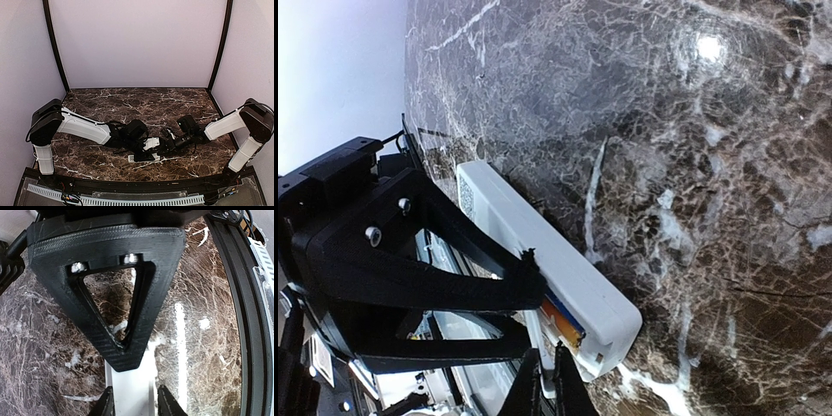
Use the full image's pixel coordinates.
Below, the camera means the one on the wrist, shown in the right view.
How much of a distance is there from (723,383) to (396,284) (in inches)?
4.23

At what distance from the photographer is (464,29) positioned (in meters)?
0.198

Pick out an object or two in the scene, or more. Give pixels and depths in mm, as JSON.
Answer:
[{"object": "remote", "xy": [538, 234], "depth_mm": 128}]

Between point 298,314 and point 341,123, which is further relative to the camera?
point 341,123

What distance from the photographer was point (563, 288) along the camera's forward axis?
0.105m

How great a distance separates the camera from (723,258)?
0.069 metres

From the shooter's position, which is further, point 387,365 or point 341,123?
point 341,123

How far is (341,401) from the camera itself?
3.604 metres

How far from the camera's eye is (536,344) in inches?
4.40

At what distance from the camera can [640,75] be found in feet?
0.267

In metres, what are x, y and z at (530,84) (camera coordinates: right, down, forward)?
(-0.008, -0.060, 0.135)

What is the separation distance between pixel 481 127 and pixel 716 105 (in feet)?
0.539

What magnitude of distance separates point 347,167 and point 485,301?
0.071 meters

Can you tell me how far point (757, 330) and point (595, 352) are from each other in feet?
0.182

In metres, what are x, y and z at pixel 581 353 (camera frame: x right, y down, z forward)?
(0.013, 0.054, 0.103)

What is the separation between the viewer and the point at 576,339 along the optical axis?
0.332 ft

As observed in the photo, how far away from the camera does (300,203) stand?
7.8 centimetres

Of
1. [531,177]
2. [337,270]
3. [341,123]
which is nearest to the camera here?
[337,270]
